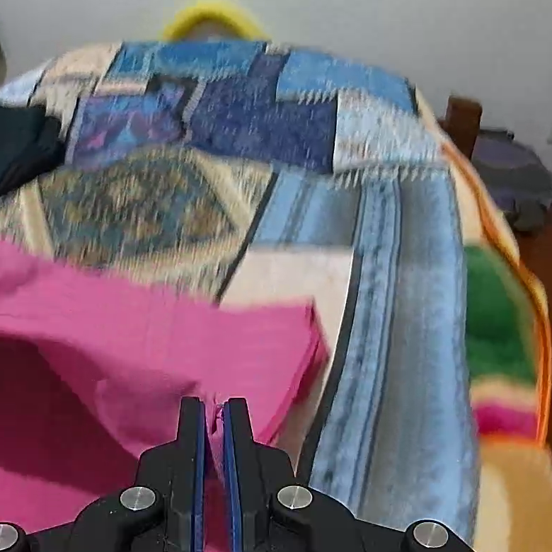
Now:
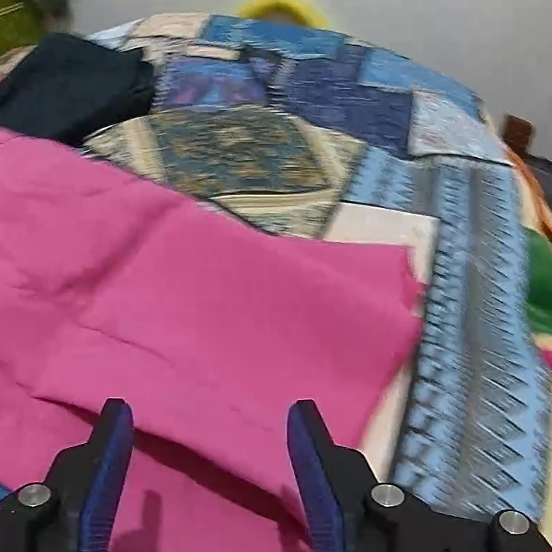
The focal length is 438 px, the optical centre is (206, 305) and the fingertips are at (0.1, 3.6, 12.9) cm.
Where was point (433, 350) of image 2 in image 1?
[340, 433]
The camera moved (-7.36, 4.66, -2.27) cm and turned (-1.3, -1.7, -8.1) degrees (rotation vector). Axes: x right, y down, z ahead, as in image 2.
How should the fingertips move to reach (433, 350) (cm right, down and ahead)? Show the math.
In image 1: (340, 433)
Lens distortion: too large to triangulate
Depth ≈ 23.1 cm
Right of the camera ≈ 13.3 cm
Down from the camera ≈ 2.6 cm
Offset = (right, down, depth) − fingertips = (13.3, 2.6, 23.1) − (0.1, 3.6, 12.9) = (13.2, -1.0, 10.2) cm
If I closed now, would that point be between the fingertips? no
